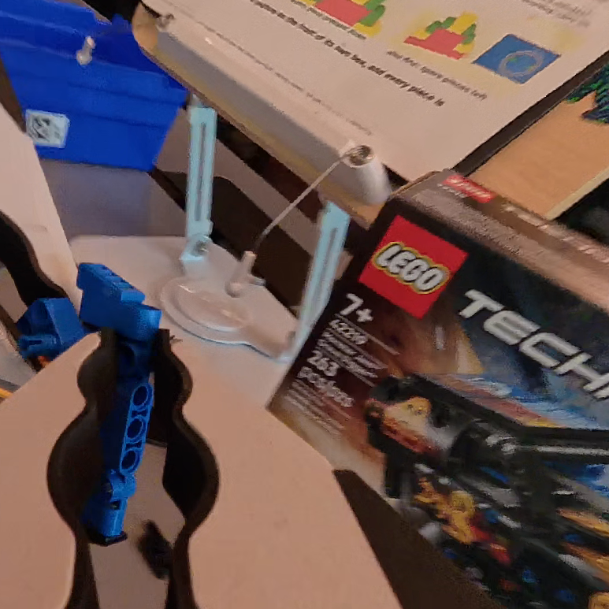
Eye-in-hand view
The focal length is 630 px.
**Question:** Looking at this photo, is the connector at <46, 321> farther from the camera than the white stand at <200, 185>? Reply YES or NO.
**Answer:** NO.

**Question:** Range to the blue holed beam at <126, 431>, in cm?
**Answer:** Depth: 14.3 centimetres.

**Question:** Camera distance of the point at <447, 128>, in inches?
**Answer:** Roughly 14.1 inches.

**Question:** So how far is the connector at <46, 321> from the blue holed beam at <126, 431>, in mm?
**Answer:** Straight line: 32 millimetres.

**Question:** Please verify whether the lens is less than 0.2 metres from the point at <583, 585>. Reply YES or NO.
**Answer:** NO.

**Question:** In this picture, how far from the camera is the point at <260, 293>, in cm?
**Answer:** 57.3 centimetres, roughly.

